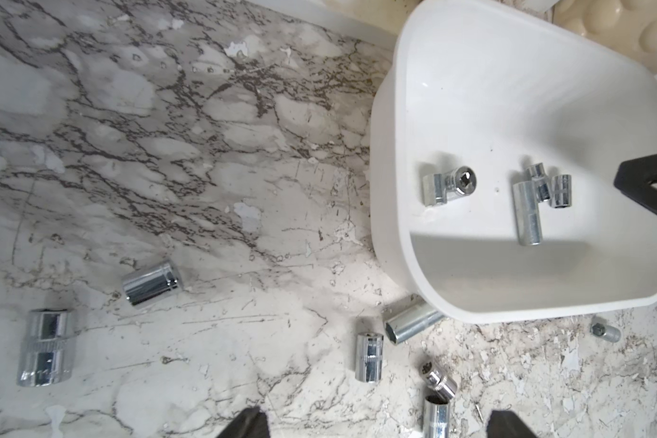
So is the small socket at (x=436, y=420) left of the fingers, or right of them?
Right!
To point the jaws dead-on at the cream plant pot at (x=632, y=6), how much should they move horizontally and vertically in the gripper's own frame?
Move the gripper 17.6 cm to the right and 12.5 cm up.
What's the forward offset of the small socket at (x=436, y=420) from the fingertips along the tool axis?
That'd be 7.8 cm.
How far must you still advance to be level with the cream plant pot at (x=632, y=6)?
Approximately 20.1 cm.
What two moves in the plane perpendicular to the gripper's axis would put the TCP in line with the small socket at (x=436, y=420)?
In the gripper frame, pointing the fingers straight at the small socket at (x=436, y=420) calls for a shift of 4.0 cm to the right and 10.6 cm down.
